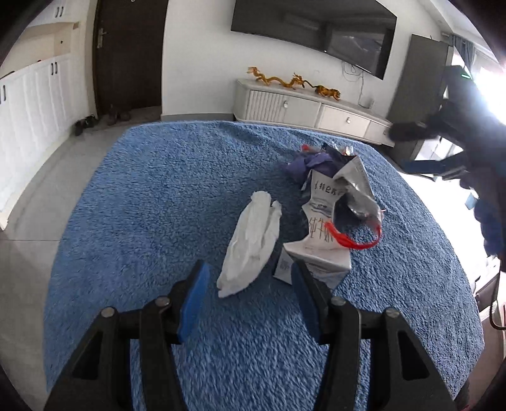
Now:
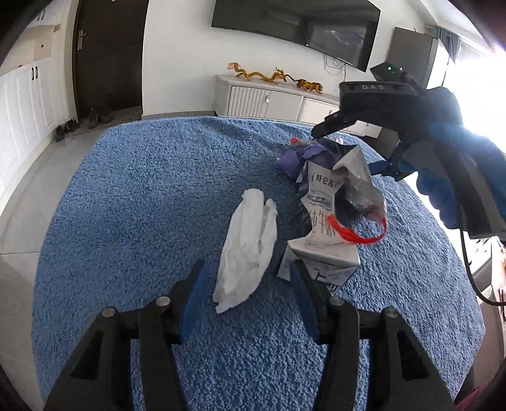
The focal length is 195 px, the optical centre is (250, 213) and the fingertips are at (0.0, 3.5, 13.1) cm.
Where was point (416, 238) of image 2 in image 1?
[418, 247]
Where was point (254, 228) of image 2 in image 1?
[259, 226]
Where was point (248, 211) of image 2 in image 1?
[255, 210]
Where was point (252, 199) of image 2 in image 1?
[259, 200]
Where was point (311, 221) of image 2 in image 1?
[309, 227]
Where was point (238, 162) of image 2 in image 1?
[250, 166]
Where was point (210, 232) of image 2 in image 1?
[220, 227]
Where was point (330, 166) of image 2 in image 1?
[332, 175]
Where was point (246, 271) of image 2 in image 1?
[248, 263]
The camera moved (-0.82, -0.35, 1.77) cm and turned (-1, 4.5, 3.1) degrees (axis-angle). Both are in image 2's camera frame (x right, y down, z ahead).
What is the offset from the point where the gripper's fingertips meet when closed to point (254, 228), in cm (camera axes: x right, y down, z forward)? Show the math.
Same point in image 1: (259, 226)
Lens distortion: small
With the camera's turn undone = (259, 226) rotated by (1, -4.5, -3.1) degrees = (244, 222)
Disparity in x = 244 − 254 = -10 px
Pixels from centre = 244 − 250 = -6 px
Depth = (focal length × move right − pixels from centre × move ahead) / disparity = (195 × (-0.82) − (-6) × 1.77) / (-10) = (-159.9 − (-10.62)) / (-10) = -149.28 / (-10) = 14.9 cm
Right of the camera = (x − centre x) × depth / focal length = (254 − 250) × 14.9 / 195 = 0.3 cm
Down from the camera = (y − centre y) × depth / focal length = (228 − 213) × 14.9 / 195 = 1.1 cm
From the fingertips = (right, down, depth) − fingertips = (0.3, 1.1, 14.9) − (0.0, 3.5, 13.1) = (0.3, -2.4, 1.8) cm
Between the fingers? no
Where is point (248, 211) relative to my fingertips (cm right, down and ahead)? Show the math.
Same point in image 1: (255, 210)
Lens distortion: small
With the camera's turn undone = (255, 210) rotated by (1, -4.5, -3.1) degrees = (239, 207)
Disparity in x = 239 − 248 = -9 px, too small to triangulate
Depth by eye ≈ 15.6 cm
Right of the camera = (x − centre x) × depth / focal length = (248 − 250) × 15.6 / 195 = -0.2 cm
Down from the camera = (y − centre y) × depth / focal length = (211 − 213) × 15.6 / 195 = -0.2 cm
From the fingertips = (right, down, depth) − fingertips = (-0.2, -0.2, 15.6) − (0.0, 3.5, 13.1) = (-0.2, -3.7, 2.5) cm
Between the fingers? no
